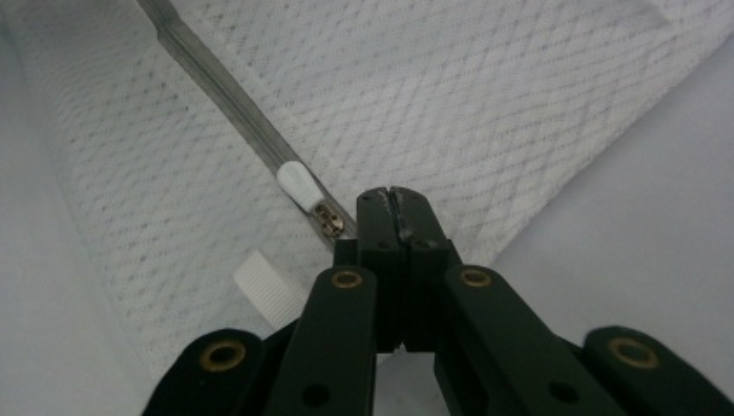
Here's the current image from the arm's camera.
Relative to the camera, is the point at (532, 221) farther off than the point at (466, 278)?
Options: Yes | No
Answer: Yes
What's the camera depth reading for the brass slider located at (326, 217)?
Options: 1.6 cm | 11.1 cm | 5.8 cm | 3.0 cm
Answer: 11.1 cm
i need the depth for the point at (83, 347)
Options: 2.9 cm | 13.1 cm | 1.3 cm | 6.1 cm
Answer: 13.1 cm
